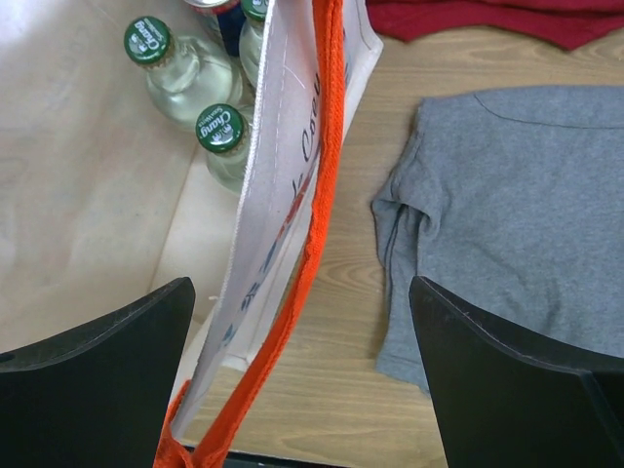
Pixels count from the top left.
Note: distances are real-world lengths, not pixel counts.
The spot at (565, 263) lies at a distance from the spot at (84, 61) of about 37.7 centimeters.
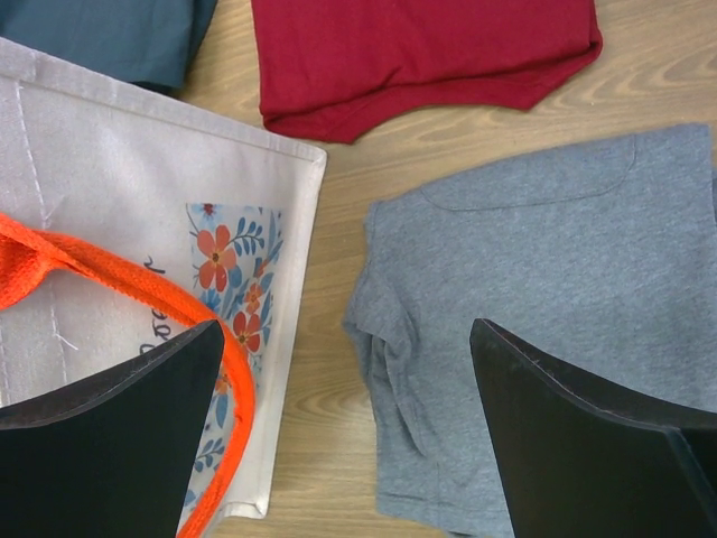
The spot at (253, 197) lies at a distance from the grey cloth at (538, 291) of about 20.9 centimeters.
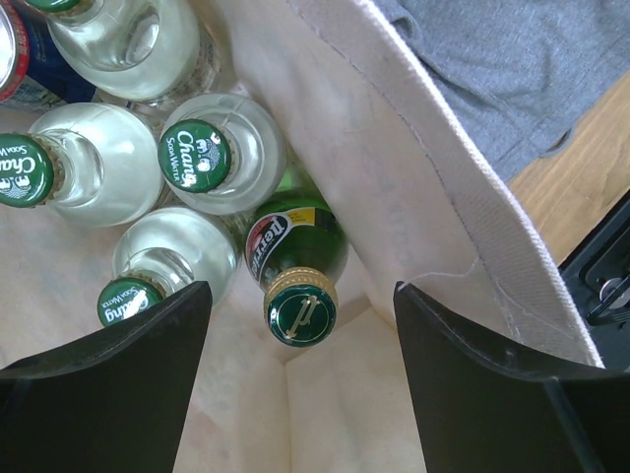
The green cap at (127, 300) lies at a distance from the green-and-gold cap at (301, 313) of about 7.1 centimeters.
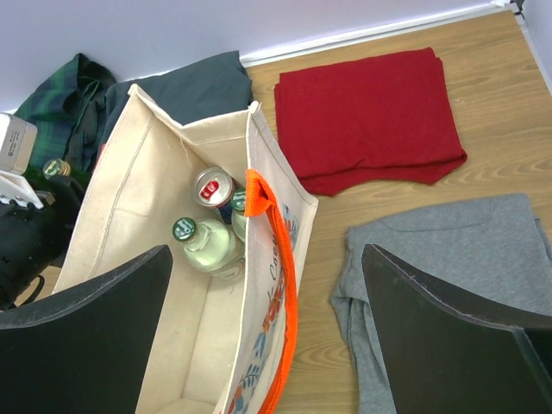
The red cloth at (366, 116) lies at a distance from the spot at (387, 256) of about 45.4 centimeters.
